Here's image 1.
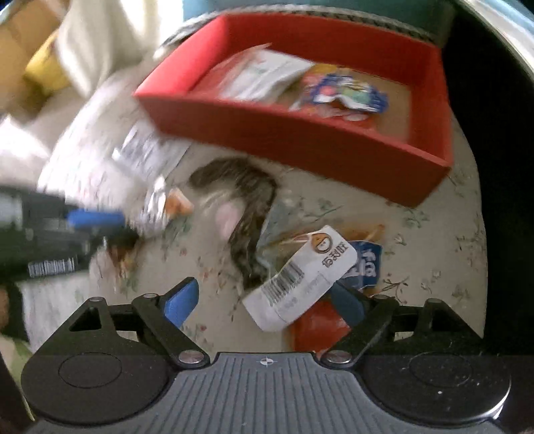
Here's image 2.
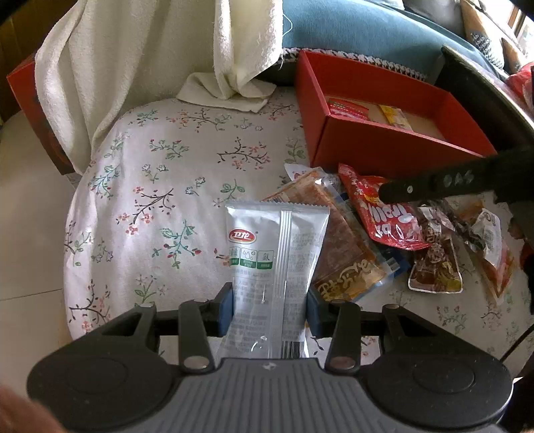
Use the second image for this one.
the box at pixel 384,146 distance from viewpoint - 218 mm
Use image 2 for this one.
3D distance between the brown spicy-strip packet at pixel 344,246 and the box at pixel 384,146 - 114 mm
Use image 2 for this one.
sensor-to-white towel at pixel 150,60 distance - 247 mm
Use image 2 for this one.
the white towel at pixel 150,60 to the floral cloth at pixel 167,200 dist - 212 mm
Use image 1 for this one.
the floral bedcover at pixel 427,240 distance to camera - 180 mm
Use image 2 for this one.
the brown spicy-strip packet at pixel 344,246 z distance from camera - 189 mm
